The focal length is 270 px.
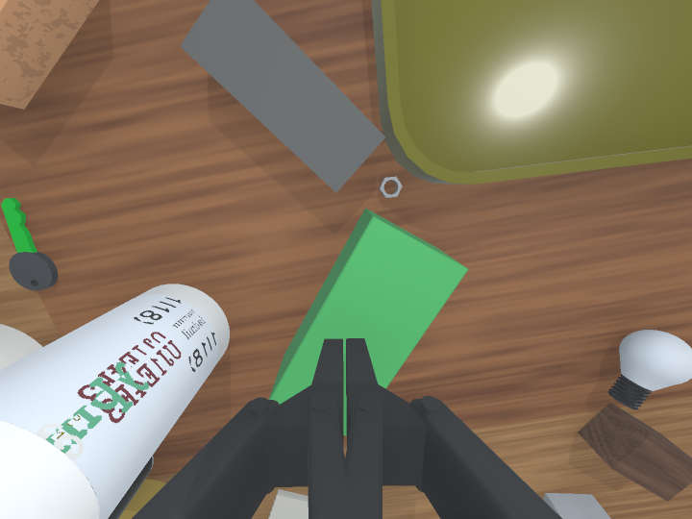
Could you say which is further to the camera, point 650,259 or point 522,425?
point 522,425

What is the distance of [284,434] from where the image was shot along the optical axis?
6.4cm

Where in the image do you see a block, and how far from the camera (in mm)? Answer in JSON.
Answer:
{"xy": [372, 304], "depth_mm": 114}

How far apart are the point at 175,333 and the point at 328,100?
118mm

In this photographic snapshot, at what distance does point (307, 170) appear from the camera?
137mm

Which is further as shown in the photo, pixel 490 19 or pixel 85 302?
pixel 85 302

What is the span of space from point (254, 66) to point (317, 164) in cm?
4.3

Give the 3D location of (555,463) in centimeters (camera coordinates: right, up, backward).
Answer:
(14.5, -14.2, -19.1)

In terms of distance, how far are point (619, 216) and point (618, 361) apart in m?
0.091

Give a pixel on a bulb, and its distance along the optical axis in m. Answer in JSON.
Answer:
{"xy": [650, 365], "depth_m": 0.143}

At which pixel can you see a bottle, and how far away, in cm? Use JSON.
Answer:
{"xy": [103, 403], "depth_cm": 8.3}

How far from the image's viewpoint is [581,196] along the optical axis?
0.464ft

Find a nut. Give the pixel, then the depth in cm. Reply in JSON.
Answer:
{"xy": [397, 186], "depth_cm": 13.7}

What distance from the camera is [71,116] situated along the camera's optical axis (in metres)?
0.130

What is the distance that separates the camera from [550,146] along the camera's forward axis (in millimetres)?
132

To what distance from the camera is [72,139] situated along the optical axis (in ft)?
0.435

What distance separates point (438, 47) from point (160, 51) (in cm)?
12.4

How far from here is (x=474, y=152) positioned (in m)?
0.133

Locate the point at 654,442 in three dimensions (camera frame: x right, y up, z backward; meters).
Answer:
(0.173, -0.102, -0.154)

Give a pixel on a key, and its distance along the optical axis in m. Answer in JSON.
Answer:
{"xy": [27, 258], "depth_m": 0.144}

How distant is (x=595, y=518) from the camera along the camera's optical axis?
184 millimetres

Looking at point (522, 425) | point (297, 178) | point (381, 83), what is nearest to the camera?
point (381, 83)
